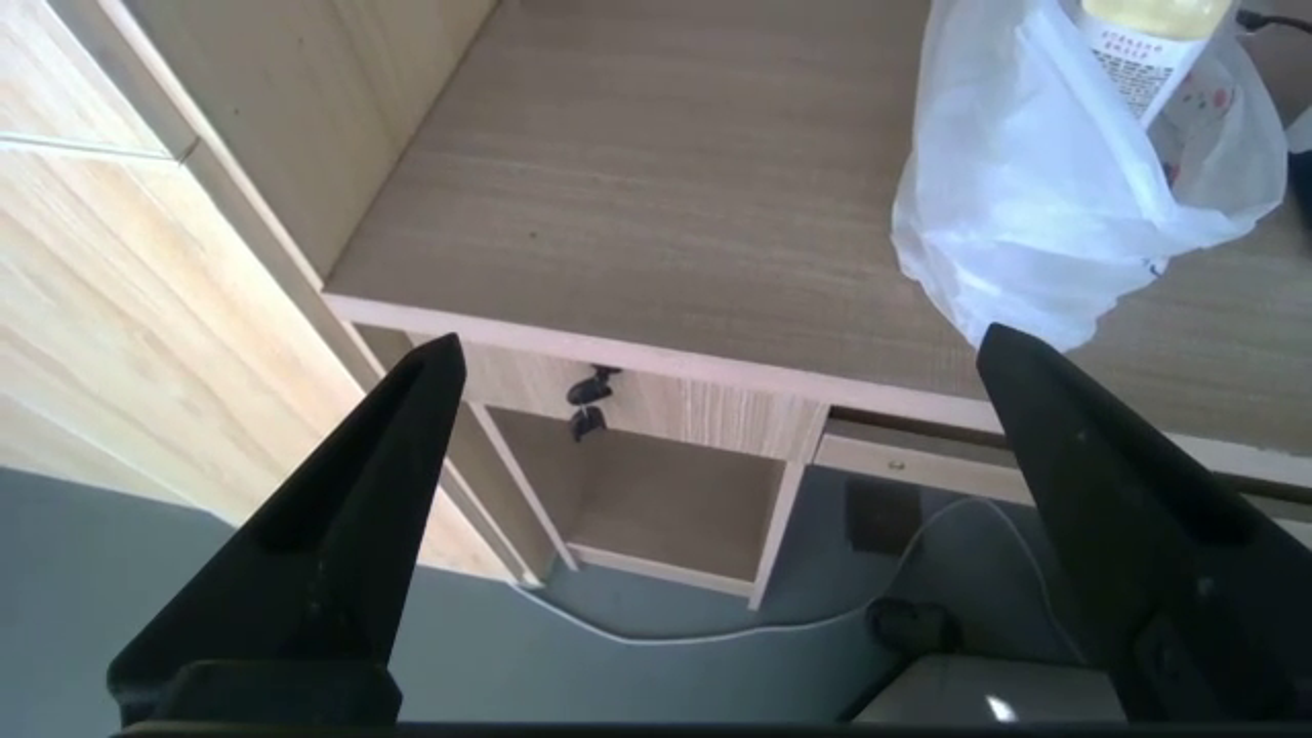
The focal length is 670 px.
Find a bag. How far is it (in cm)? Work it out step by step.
Position in the image: (1046, 214)
Opposite edges: (910, 155), (1262, 215)
Span in the image = sqrt((1262 - 910)^2 + (215 - 155)^2) = 357 px
True span ≈ 17.4 cm
Distance from the camera = focal length * true span / span in the image = 670 * 17.4 / 357 = 32.7 cm
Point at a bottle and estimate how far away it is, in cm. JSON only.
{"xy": [1144, 33], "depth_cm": 32.1}
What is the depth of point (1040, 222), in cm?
30.1
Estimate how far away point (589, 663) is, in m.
0.988
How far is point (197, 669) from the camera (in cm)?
6.4
